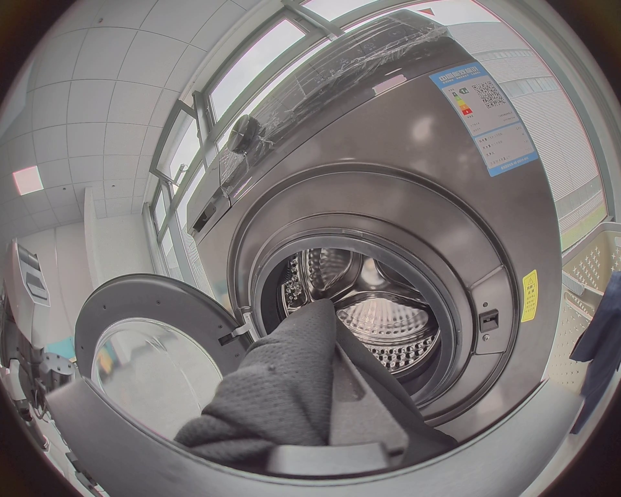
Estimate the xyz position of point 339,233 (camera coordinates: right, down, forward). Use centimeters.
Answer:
(3.1, -1.6, 18.0)

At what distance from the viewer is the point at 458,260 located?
126mm

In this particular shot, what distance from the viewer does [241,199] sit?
0.24m

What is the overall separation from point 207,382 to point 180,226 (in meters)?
2.66

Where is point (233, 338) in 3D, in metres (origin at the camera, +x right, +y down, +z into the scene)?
(-0.150, 0.175, 0.284)

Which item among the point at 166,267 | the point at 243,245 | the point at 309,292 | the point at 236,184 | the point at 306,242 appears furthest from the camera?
the point at 166,267

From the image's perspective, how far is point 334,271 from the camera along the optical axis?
1.725 feet

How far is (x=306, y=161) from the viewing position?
0.18m

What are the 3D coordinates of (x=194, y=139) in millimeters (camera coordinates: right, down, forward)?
(-1411, -1324, 1565)

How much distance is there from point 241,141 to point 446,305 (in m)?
0.32

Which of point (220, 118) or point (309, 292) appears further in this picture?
point (220, 118)

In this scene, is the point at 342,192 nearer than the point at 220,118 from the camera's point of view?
Yes

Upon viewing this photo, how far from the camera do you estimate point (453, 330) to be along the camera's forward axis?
0.13 m

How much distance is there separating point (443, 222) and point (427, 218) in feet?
0.05

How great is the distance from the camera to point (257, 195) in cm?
22.5

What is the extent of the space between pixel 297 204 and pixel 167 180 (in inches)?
122.35

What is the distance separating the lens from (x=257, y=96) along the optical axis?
3.601 feet

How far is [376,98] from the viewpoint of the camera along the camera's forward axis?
0.12 metres

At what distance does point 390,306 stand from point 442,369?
31.6 centimetres

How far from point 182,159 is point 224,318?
2.57 metres

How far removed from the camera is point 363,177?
6.06 inches

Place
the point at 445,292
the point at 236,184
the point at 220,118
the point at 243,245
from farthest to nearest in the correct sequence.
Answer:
the point at 220,118, the point at 243,245, the point at 236,184, the point at 445,292

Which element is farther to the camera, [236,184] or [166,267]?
[166,267]
